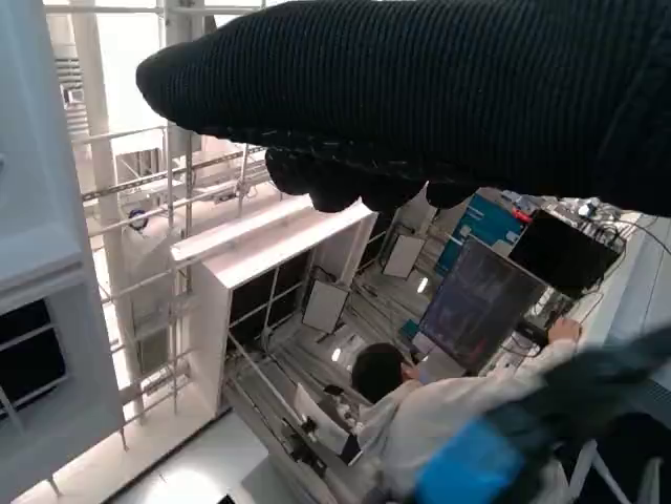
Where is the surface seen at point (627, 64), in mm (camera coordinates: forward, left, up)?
(48, -34, 21)

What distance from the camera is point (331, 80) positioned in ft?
0.214

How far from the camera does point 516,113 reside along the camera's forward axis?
0.056 m

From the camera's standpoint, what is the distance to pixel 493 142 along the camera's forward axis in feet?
0.194

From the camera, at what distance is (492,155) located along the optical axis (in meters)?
0.060

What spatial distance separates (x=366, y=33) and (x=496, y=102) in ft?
0.071

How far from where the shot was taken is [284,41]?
0.224ft

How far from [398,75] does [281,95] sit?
0.021m

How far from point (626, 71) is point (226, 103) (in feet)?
0.197

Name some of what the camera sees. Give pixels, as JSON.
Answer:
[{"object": "person", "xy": [419, 419]}]

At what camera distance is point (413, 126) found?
6.3 cm

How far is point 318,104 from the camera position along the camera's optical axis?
0.068 meters

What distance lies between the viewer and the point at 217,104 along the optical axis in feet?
0.253

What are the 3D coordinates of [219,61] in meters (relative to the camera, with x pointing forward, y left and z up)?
(0.074, 0.020, 0.033)
